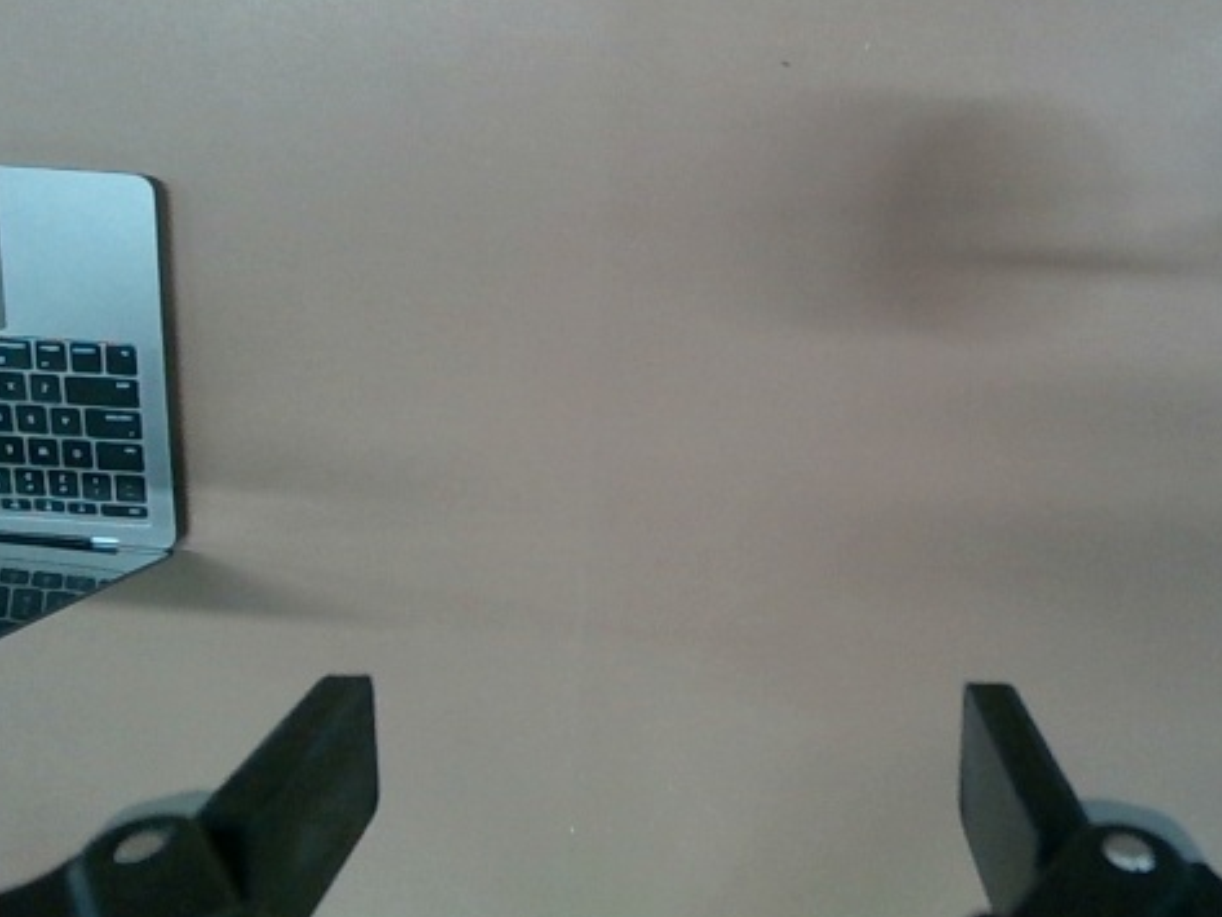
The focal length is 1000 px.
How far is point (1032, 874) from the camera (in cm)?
11.3
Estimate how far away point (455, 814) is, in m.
0.599
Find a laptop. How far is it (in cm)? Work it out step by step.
Pixel: (45, 445)
Endpoints: (45, 169), (45, 613)
Apparent span = 613 - 169 = 444 px
Physical span ≈ 22.7 cm
Distance = focal length * physical span / apparent span = 1000 * 22.7 / 444 = 51.1 cm
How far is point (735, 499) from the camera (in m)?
0.556
